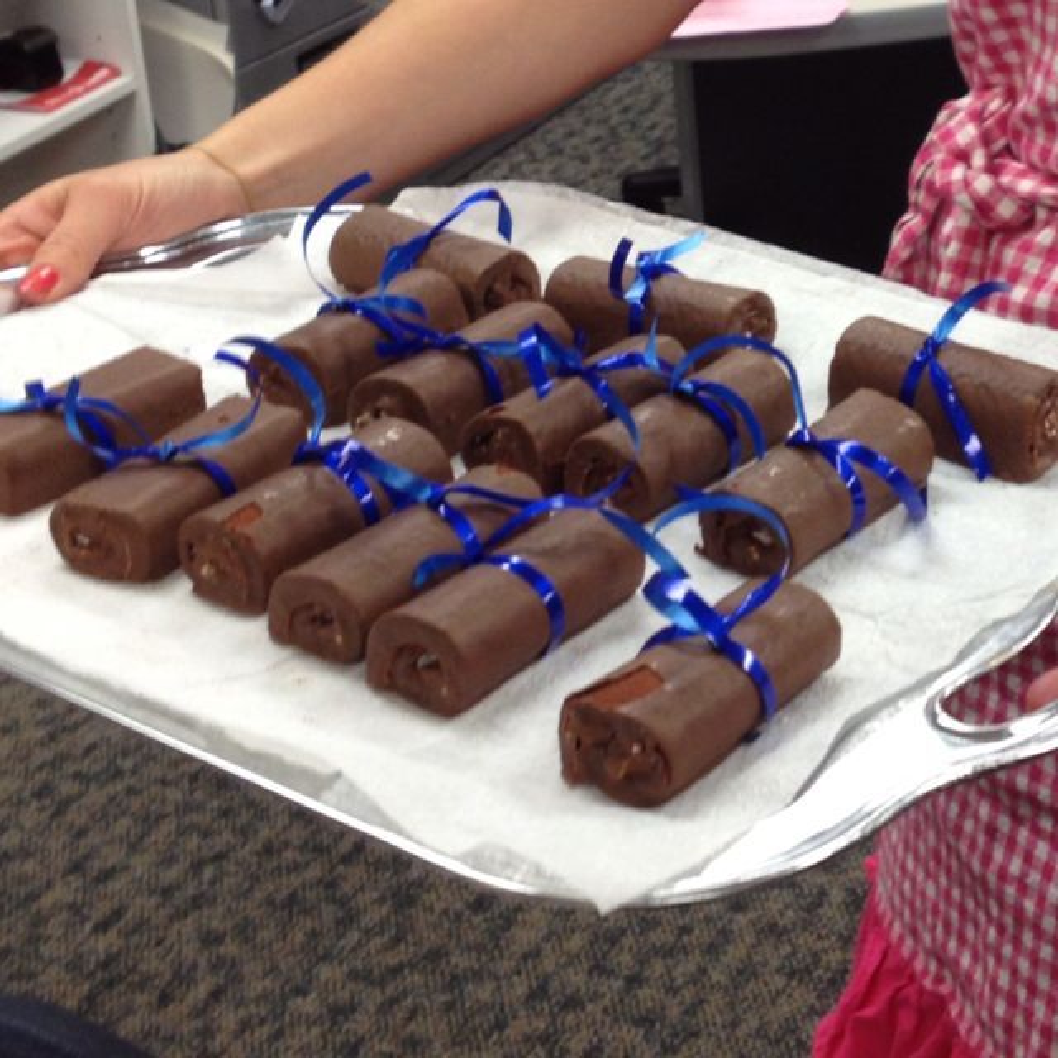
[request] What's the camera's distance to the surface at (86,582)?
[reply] roughly 857 mm
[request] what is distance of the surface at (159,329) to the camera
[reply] roughly 986 mm
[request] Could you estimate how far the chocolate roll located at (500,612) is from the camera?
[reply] roughly 803 mm
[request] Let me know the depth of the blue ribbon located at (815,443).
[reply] roughly 872 mm
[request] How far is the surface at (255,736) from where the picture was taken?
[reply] roughly 776 mm
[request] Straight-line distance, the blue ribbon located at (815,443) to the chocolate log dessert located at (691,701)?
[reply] roughly 140 mm
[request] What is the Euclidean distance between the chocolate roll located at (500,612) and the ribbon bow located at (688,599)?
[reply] roughly 53 mm
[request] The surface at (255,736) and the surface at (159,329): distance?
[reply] roughly 250 mm
